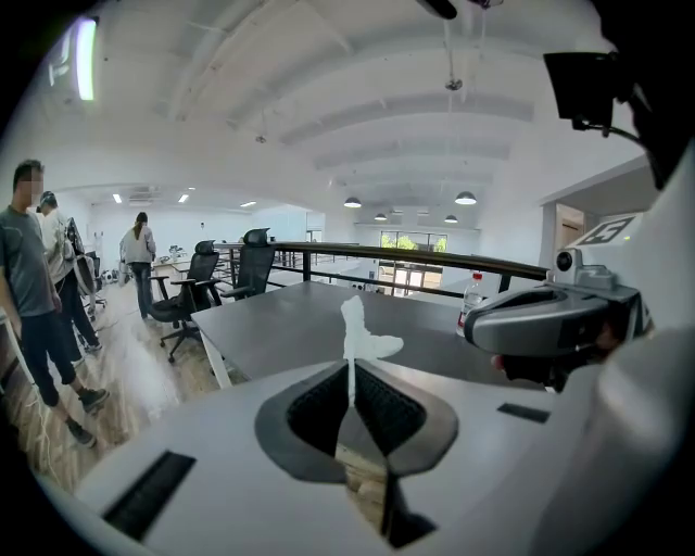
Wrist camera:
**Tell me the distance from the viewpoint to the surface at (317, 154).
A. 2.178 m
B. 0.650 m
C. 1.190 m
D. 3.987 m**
D. 3.987 m

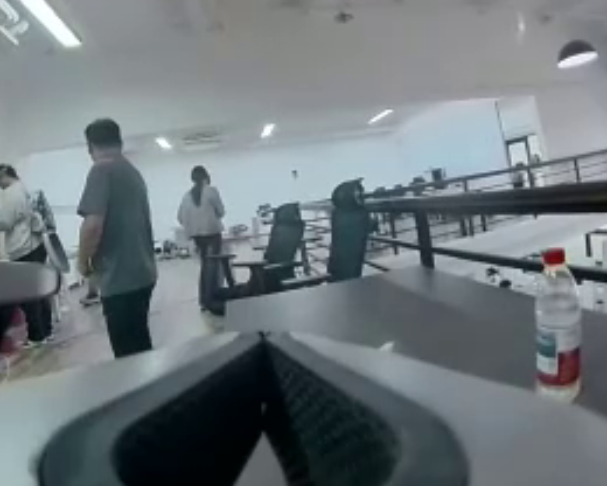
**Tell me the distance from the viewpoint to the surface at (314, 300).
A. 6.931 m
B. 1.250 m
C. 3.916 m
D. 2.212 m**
B. 1.250 m

